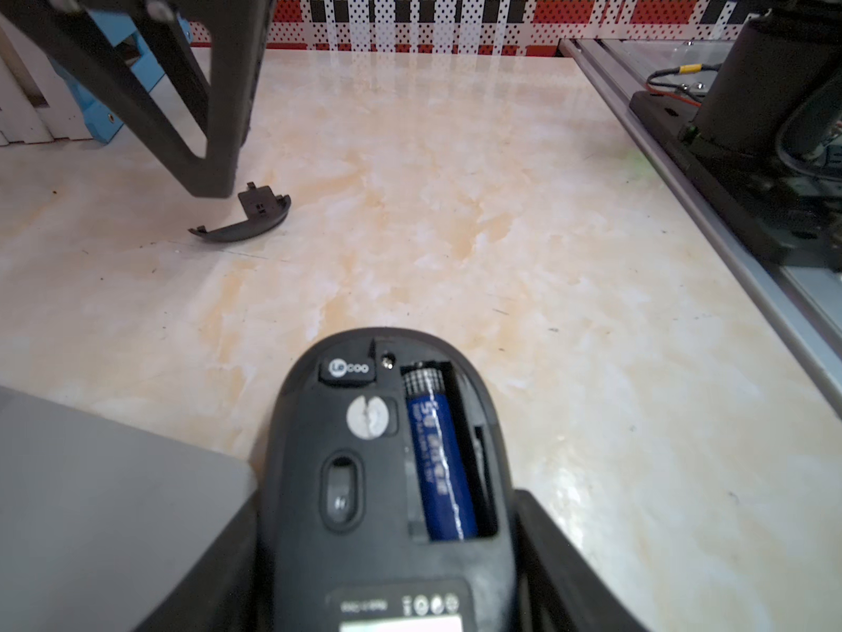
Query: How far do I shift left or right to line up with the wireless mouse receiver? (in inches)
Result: Left 0.4 in.
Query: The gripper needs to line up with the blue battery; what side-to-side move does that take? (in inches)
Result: Right 0.5 in.
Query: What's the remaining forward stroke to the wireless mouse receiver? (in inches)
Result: 0.5 in.
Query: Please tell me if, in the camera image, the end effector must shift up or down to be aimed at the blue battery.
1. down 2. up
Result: 2
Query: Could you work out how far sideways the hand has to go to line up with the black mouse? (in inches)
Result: Left 0.4 in.
